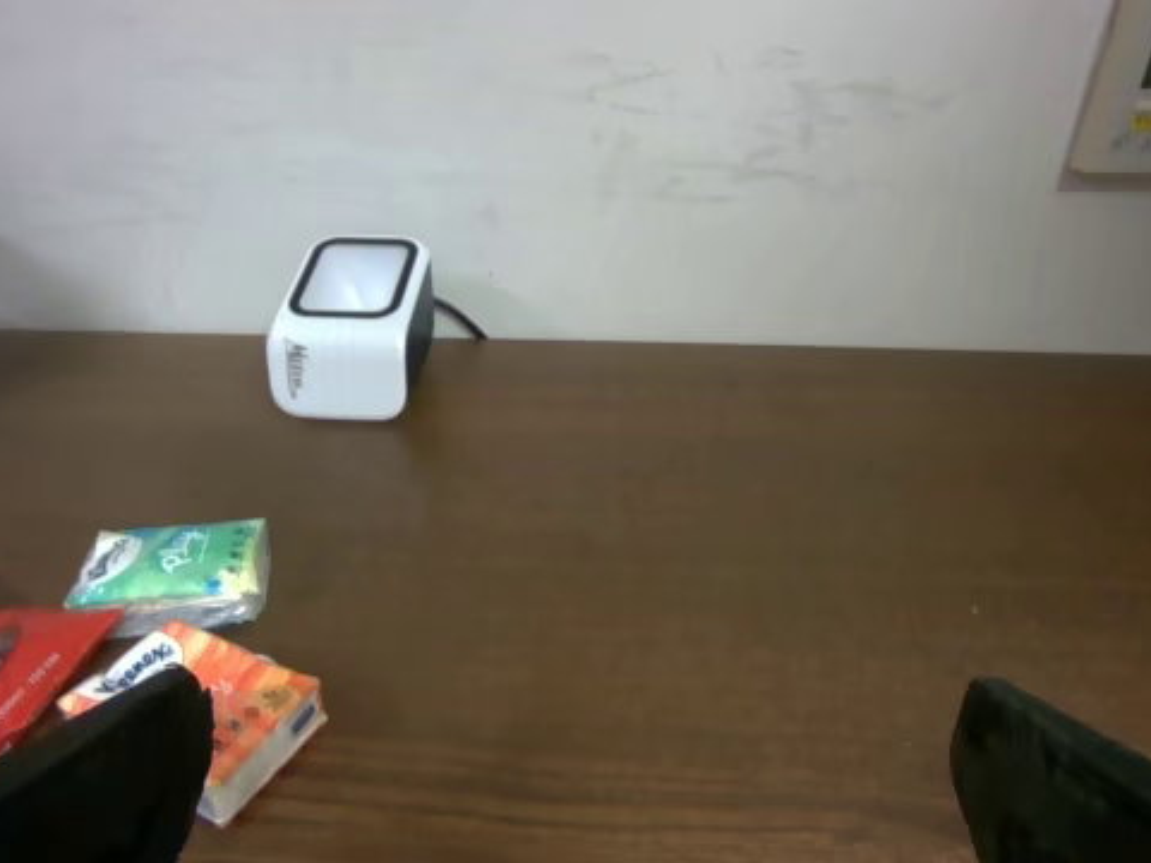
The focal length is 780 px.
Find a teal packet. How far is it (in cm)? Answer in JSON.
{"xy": [188, 571], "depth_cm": 33.4}
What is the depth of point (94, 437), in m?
0.487
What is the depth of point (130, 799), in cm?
7.9
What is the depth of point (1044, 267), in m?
0.592
